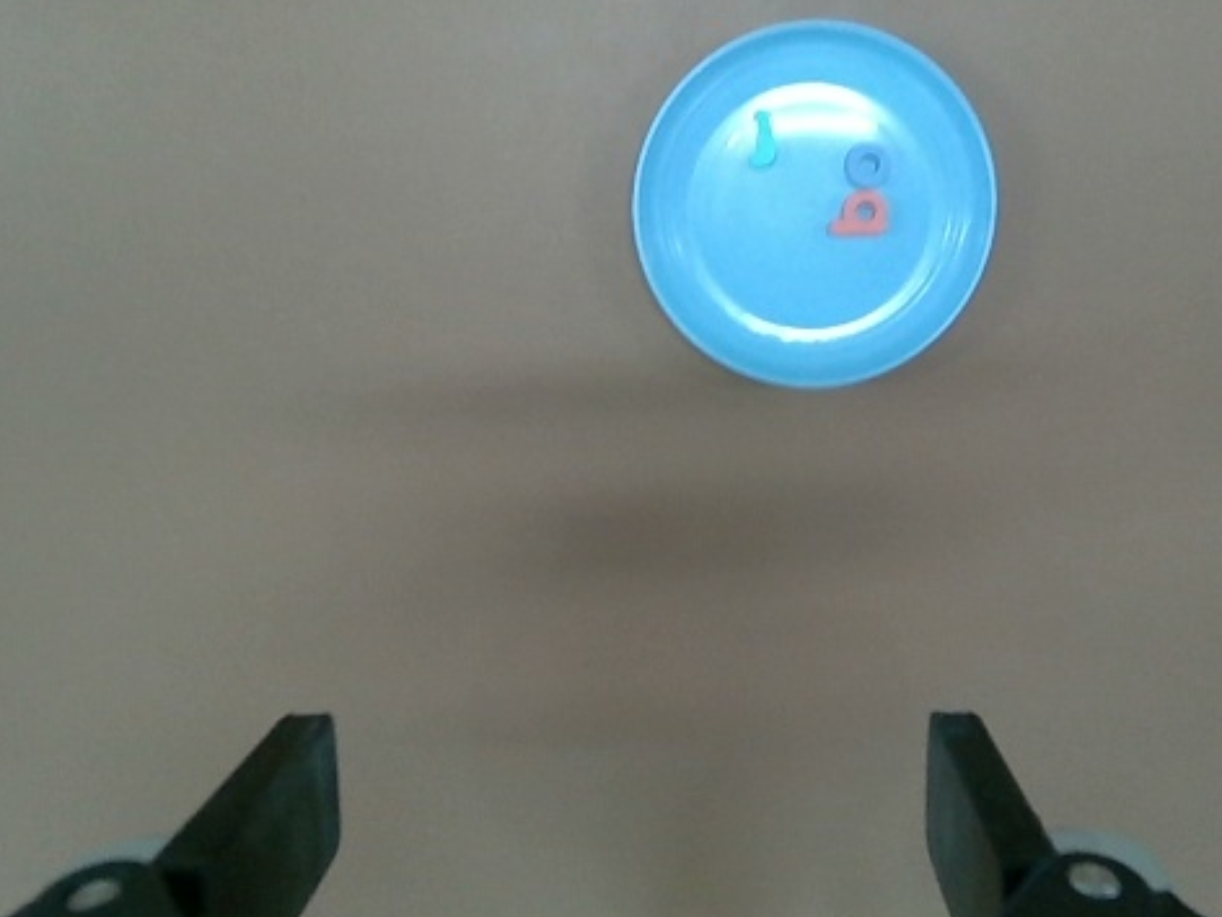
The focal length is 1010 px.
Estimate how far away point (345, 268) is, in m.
0.576
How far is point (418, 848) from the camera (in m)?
0.643
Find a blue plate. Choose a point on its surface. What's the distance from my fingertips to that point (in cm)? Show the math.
Where the fingertips would meet: at (636, 735), depth ≈ 16.4 cm
Blue plate: at (731, 294), depth ≈ 57.0 cm
Forward = object depth − fingertip depth = 57.0 − 16.4 = 40.6 cm
Right of the fingertips ≈ 2.8 cm
Down from the fingertips ≈ -9.7 cm
Straight-line distance = √(forward² + right² + down²) = √(40.6² + 2.8² + (-9.7)²) = 41.8 cm
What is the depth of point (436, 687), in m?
0.622
